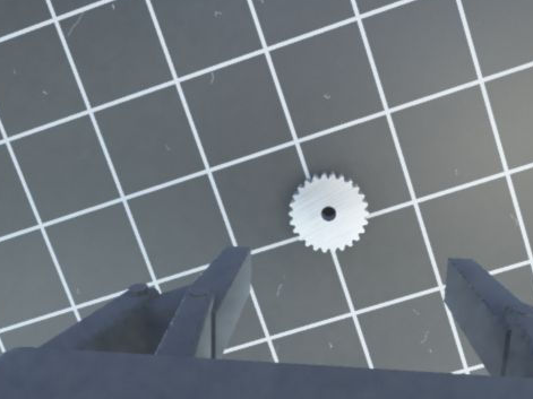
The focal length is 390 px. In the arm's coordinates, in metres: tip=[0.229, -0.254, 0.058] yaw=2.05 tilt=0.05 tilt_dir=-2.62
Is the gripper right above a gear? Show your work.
Gear: pixel (331, 225)
Going straight down, the gripper lands at: (340, 224)
Gap right in the image: about -0.005 m
Gap up in the image: about -0.001 m
Image right, in the arm's axes = (cos(yaw), sin(yaw)) = (cos(2.05), sin(2.05)) = (-0.461, 0.887)
Image up, in the arm's axes = (-sin(yaw), cos(yaw)) = (-0.887, -0.461)
Move = gap right * image right + gap up * image up = -0.005 * (-0.461, 0.887) + (-0.001) * (-0.887, -0.461) = (0.003, -0.004) m
New position = tip + move = (0.229, -0.254) + (0.003, -0.004) = (0.232, -0.258) m
Length of the move = sqrt(0.003^2 + (-0.004)^2) = 0.005 m
Lined up (within 0.02 m)? 0.005 < 0.02, so yes
